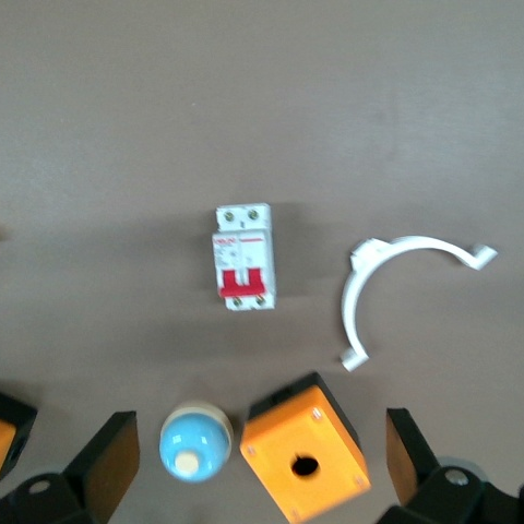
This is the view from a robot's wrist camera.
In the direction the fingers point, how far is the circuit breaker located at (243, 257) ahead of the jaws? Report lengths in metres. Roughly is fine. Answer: 0.14m
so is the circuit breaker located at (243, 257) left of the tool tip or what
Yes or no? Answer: yes
